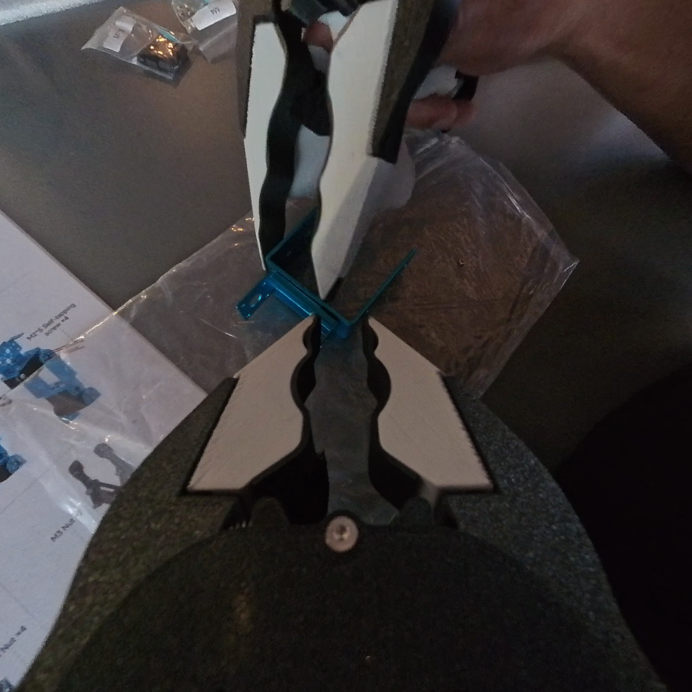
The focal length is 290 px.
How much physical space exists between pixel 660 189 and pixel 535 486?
11.99 inches

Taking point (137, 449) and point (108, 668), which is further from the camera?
point (137, 449)

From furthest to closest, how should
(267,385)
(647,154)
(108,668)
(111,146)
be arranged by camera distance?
(647,154) → (111,146) → (267,385) → (108,668)

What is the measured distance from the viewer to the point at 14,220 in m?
0.159

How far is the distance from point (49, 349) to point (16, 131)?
0.459 feet

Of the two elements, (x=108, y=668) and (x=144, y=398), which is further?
(x=144, y=398)

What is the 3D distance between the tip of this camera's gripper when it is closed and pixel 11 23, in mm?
296

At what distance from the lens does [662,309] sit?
19.9 centimetres

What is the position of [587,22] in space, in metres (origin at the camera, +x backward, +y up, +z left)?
(-0.150, 0.167, -0.125)

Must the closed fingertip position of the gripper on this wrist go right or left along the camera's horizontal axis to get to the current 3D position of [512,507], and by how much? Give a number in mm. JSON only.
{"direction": "right", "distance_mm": 34}

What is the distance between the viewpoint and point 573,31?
5.98 inches

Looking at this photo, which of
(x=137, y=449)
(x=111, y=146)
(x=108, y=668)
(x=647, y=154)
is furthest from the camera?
(x=647, y=154)

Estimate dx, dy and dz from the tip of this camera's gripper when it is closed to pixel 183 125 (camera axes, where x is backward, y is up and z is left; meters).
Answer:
(-0.035, 0.128, 0.105)

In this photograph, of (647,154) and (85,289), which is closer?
(85,289)

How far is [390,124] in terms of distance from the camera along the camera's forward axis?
97mm

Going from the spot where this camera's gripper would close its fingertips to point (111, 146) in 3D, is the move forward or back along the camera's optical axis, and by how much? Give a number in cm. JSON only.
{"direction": "forward", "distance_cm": 2.5}

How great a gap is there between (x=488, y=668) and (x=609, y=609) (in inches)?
0.97

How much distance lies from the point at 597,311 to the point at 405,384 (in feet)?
0.599

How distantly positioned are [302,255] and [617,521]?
8.97 inches

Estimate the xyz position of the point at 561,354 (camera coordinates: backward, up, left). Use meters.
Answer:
(-0.181, -0.005, -0.134)

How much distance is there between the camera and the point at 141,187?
17.4 cm

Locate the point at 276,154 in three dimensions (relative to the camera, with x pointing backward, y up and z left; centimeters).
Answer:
(-13.6, 9.0, 3.3)

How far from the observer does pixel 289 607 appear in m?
0.043

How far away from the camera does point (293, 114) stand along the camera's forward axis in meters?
0.132

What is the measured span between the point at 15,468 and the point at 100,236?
0.122 meters

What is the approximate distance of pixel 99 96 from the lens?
0.607ft

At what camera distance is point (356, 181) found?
108mm
